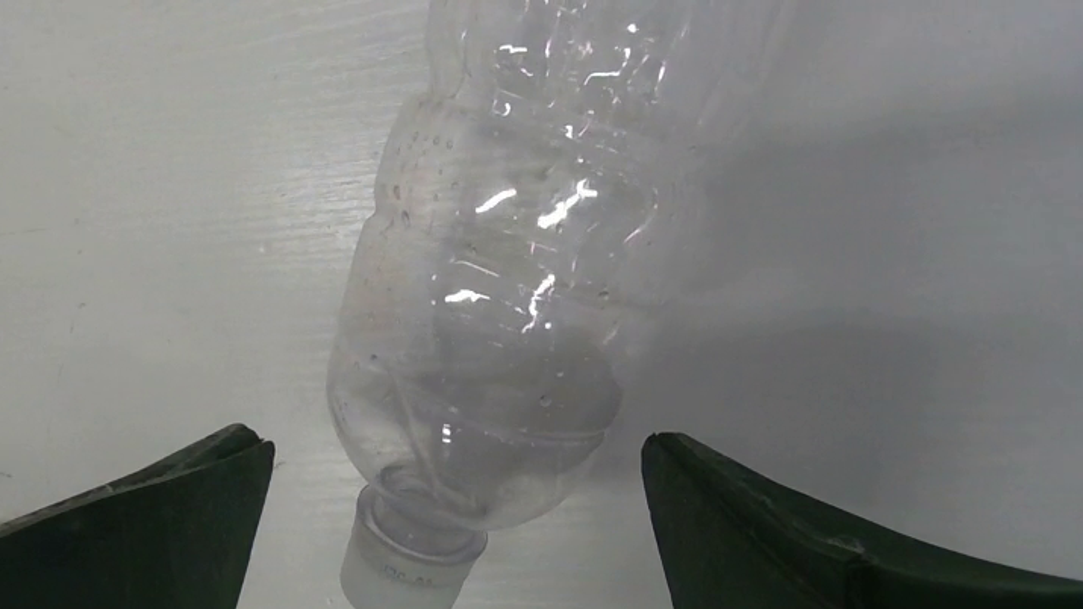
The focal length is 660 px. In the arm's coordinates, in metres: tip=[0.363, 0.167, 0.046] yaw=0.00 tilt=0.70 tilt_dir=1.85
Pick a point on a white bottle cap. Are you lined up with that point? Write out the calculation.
White bottle cap: at (423, 590)
Going straight down, the gripper lands at: (484, 402)
Error right in the image ≈ -0.007 m
Error up in the image ≈ -0.038 m
Image right, in the arm's axes = (cos(yaw), sin(yaw)) = (cos(0.00), sin(0.00)) = (1.000, 0.000)
Image up, in the arm's axes = (-sin(yaw), cos(yaw)) = (0.000, 1.000)
Move = error right × image right + error up × image up = -0.007 × (1.000, 0.000) + (-0.038) × (0.000, 1.000) = (-0.007, -0.038) m
Goal = tip + move = (0.363, 0.167) + (-0.007, -0.038) = (0.356, 0.129) m
Distance to move = √((-0.007)² + (-0.038)²) = 0.039 m
Lined up (within 0.02 m)? 0.039 ≥ 0.02, so no
